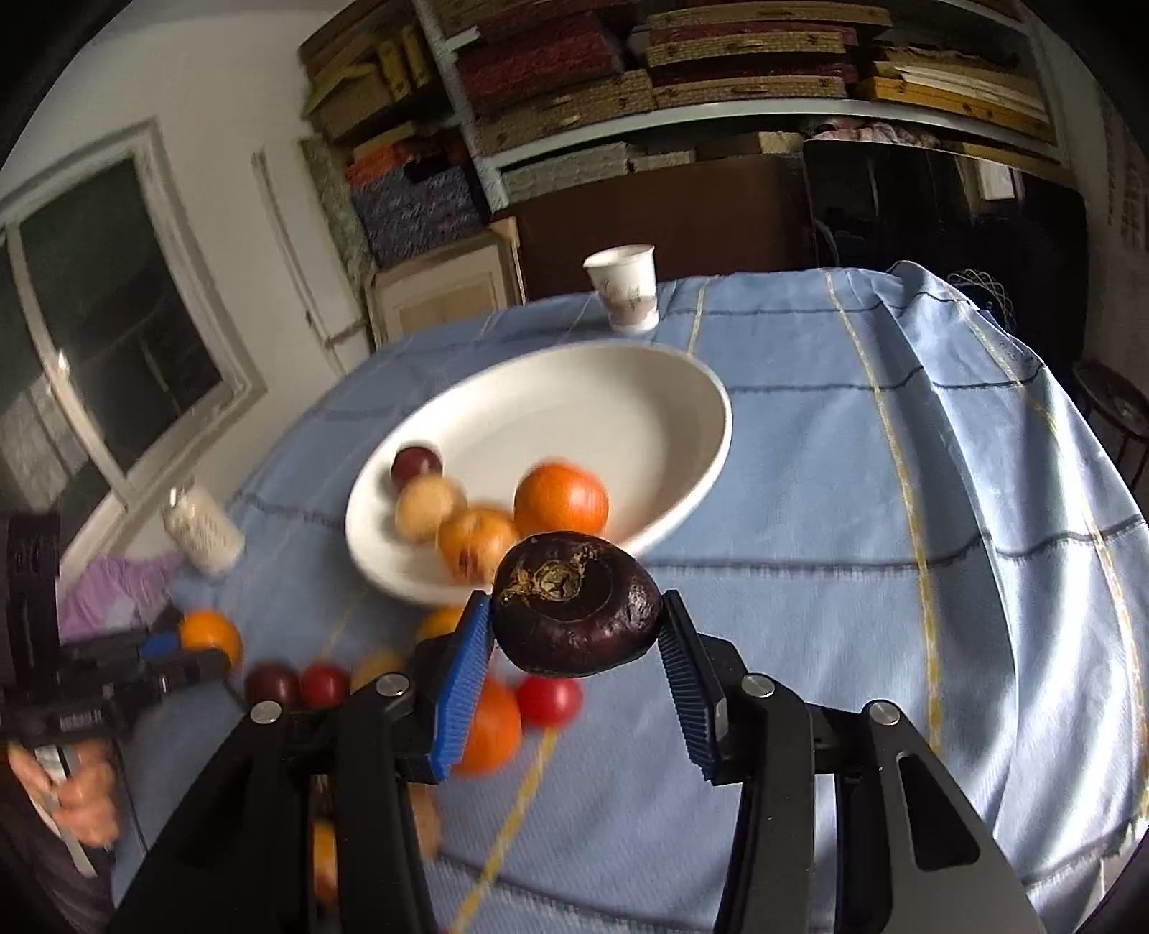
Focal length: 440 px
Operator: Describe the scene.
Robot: A gripper holds a dark, shiny, rounded item above a table covered with a blue cloth. A white dish with some round produce sits on the table, with more produce scattered nearby and a paper cup behind it. A second gripper held by a hand is at the left, and shelves stacked with boxes line the back of the room.
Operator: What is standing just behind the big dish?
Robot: It is a white paper cup with a printed design.
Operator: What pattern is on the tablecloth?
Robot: Yellow and dark crossing lines
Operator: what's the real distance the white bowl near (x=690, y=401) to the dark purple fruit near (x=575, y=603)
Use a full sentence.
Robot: The distance from the white bowl near (x=690, y=401) to the dark purple fruit near (x=575, y=603) is 20.4 centimetres.
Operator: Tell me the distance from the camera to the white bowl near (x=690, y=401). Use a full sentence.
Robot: The picture puts the white bowl near (x=690, y=401) at a depth of 28.1 centimetres.
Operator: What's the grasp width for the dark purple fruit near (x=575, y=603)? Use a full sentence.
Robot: Measured across, the dark purple fruit near (x=575, y=603) comes to 4.6 centimetres.
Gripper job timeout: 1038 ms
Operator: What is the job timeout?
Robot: 1038 ms
